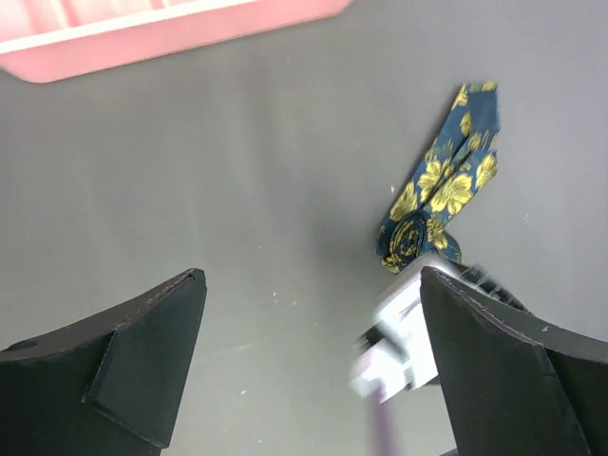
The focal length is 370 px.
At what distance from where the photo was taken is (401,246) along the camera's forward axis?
1.170ft

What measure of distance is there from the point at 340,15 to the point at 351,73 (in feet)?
0.177

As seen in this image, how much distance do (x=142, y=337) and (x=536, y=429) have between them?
0.092m

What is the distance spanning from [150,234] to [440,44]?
34.2 cm

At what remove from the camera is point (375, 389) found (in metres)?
0.180

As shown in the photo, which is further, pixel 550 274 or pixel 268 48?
pixel 550 274

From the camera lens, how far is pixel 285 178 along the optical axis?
0.340 m

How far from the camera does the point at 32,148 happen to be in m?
0.276

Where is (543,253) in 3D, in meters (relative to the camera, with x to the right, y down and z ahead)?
(0.285, 0.030, 0.446)

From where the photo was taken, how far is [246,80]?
32.3 centimetres

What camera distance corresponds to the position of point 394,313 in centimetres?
17.8

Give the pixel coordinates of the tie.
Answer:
(443, 190)

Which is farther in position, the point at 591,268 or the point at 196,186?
the point at 591,268

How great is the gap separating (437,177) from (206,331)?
26.8cm

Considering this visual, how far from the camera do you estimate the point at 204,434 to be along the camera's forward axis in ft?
1.080

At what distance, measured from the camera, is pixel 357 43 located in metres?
0.355

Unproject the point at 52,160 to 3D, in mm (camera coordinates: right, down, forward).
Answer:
(-196, -52, 280)
